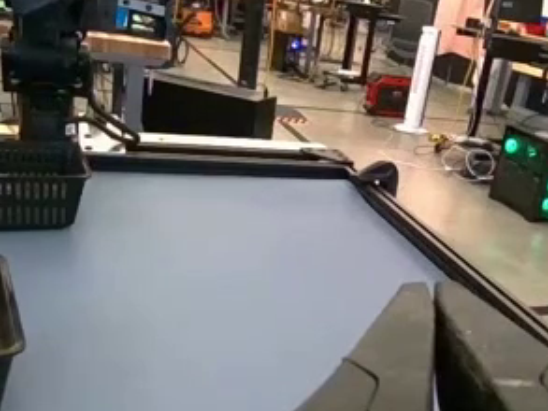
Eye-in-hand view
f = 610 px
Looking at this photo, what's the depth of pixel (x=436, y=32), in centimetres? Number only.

473.4

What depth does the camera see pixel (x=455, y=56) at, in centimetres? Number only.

531.2

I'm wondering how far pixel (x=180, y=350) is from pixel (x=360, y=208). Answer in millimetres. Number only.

355

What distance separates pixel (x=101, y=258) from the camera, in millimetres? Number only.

525

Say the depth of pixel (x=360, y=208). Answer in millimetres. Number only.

713

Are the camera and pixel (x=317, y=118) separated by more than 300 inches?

no

